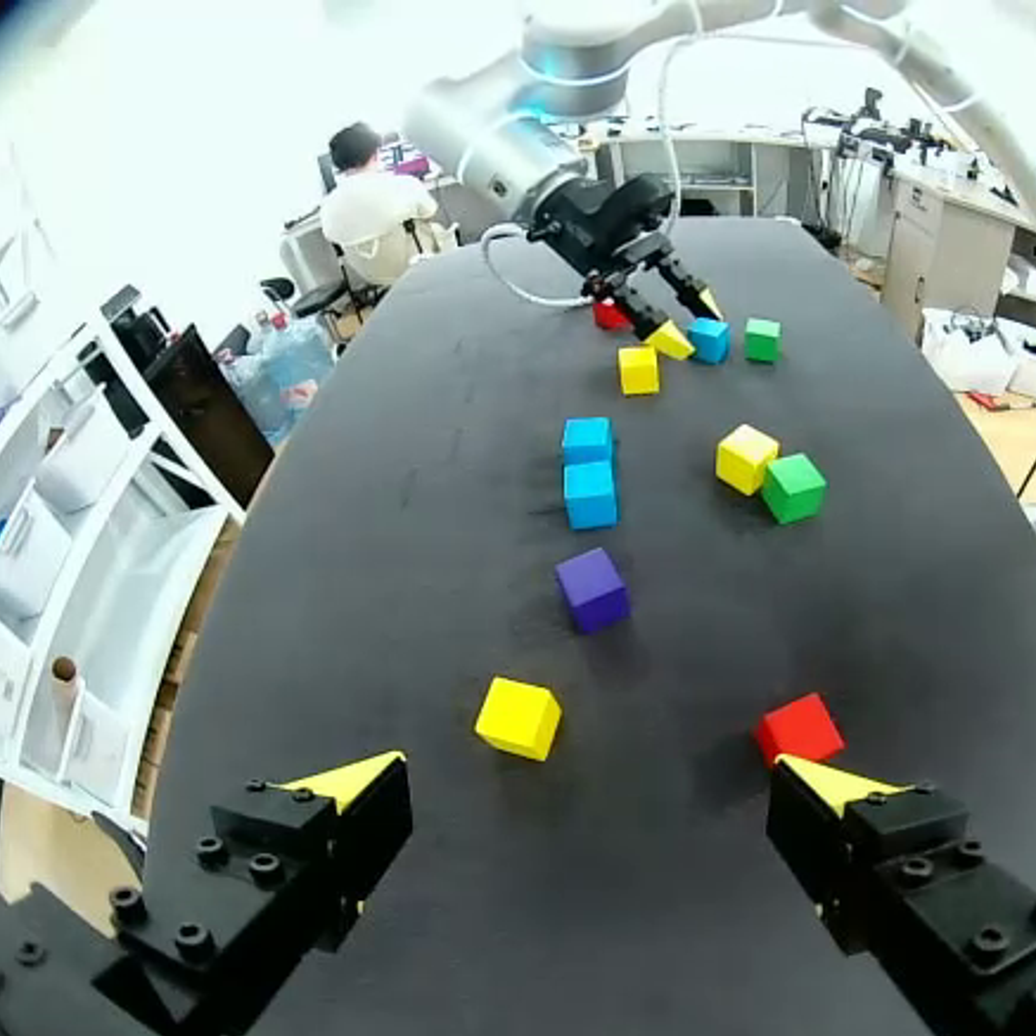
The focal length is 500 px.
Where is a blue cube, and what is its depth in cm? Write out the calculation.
Location: (589, 480)
Endpoints: (587, 462), (593, 526)
Size in the image = sqrt((593 - 587)^2 + (526 - 462)^2) = 64 px
Actual size: about 4.1 cm
Depth = focal length * actual size / size in the image = 500 * 4.1 / 64 = 32.0 cm
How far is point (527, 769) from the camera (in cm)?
24.4
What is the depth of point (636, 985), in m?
0.174
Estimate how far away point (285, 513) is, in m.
0.387
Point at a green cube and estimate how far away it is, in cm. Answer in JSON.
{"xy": [793, 491], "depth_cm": 28.4}
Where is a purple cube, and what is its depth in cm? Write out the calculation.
Location: (593, 586)
Endpoints: (579, 555), (609, 625)
Size in the image = sqrt((609 - 579)^2 + (625 - 555)^2) = 76 px
Actual size: about 4.2 cm
Depth = focal length * actual size / size in the image = 500 * 4.2 / 76 = 27.6 cm
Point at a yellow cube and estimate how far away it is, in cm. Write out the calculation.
Location: (520, 717)
Endpoints: (508, 749), (529, 686)
Size in the image = sqrt((529 - 508)^2 + (749 - 686)^2) = 66 px
Actual size: about 3.2 cm
Depth = focal length * actual size / size in the image = 500 * 3.2 / 66 = 24.2 cm
